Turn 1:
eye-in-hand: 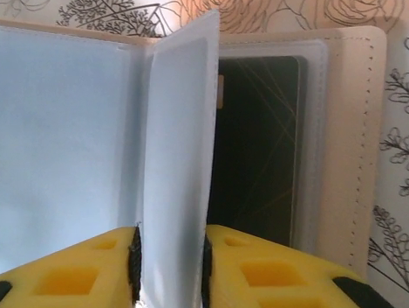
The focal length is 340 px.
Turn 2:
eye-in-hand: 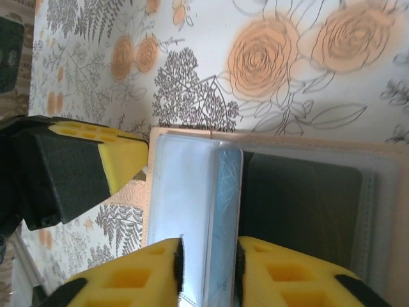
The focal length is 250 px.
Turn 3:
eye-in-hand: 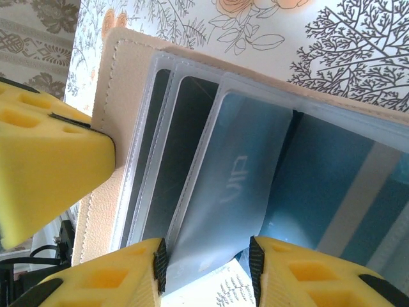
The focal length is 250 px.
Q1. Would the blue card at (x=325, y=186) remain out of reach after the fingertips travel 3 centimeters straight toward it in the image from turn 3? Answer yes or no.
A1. yes

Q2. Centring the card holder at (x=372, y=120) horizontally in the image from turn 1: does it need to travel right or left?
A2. left

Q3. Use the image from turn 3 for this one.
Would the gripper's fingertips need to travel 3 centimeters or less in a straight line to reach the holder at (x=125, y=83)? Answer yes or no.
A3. no

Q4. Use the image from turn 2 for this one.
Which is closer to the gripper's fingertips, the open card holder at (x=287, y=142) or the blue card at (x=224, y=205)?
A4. blue card

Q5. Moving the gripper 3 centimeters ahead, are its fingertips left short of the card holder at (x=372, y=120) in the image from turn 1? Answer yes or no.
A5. no

